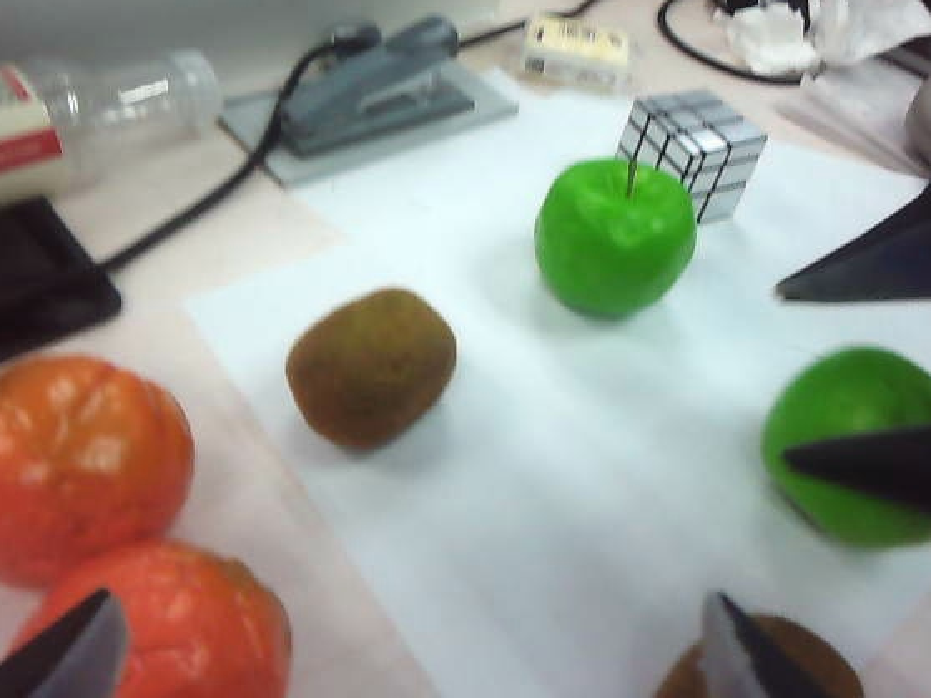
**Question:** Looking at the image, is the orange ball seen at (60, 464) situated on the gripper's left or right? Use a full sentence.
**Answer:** From the hand's current position, the orange ball seen at (60, 464) is to the left.

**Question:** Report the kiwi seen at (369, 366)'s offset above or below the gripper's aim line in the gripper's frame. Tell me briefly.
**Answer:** You'd move 3.2 inches down.

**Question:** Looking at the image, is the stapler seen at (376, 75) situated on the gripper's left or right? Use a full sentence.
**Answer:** From the hand's current position, the stapler seen at (376, 75) is to the left.

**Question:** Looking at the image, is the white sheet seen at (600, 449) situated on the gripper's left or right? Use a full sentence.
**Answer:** From the hand's current position, the white sheet seen at (600, 449) is to the right.

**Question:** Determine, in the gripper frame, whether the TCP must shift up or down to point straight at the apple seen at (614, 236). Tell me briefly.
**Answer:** Go down.

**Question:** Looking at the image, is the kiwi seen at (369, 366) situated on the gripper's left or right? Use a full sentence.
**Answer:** From the hand's current position, the kiwi seen at (369, 366) is to the left.

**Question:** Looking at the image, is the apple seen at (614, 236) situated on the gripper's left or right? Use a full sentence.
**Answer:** From the hand's current position, the apple seen at (614, 236) is to the right.

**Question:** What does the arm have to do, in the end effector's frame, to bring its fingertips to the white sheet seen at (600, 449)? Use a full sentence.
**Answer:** You'd move 2.4 inches to the right, 5.5 inches down and 7.8 inches forward.

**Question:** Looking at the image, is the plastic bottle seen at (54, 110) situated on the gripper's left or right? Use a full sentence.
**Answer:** From the hand's current position, the plastic bottle seen at (54, 110) is to the left.

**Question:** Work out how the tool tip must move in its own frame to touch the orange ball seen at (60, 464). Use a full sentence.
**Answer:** Go 4.5 inches to the left, 2.7 inches down and 4.1 inches forward.

